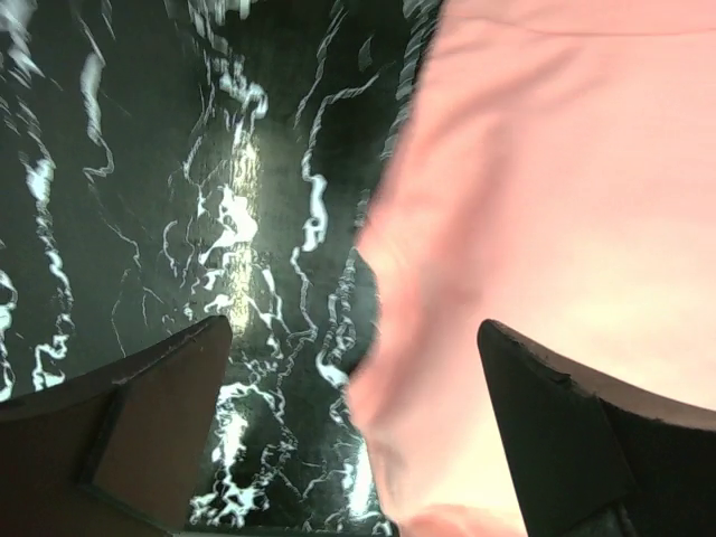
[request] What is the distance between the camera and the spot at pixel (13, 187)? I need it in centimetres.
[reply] Approx. 27.8cm
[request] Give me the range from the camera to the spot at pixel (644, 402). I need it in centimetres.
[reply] Approx. 7.8cm
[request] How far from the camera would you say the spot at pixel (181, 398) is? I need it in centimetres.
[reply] Approx. 10.8cm
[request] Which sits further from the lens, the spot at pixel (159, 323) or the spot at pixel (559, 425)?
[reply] The spot at pixel (159, 323)
